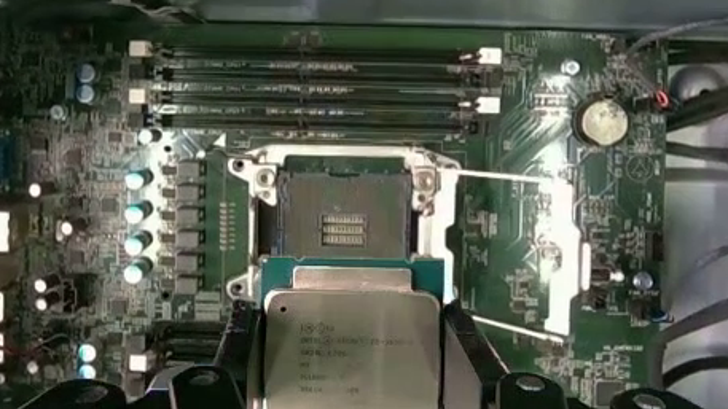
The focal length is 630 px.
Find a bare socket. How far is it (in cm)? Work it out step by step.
Pixel: (338, 225)
Opposite edges: (276, 215), (410, 215)
Apparent size = 410 - 276 = 134 px
Physical size ≈ 5.9 cm
Depth = focal length × physical size / apparent size = 630 × 5.9 / 134 = 27.7 cm
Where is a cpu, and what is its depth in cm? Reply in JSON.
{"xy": [346, 368], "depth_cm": 15.2}
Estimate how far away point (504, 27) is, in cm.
27.8
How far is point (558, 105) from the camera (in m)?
0.280
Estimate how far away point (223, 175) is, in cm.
28.3
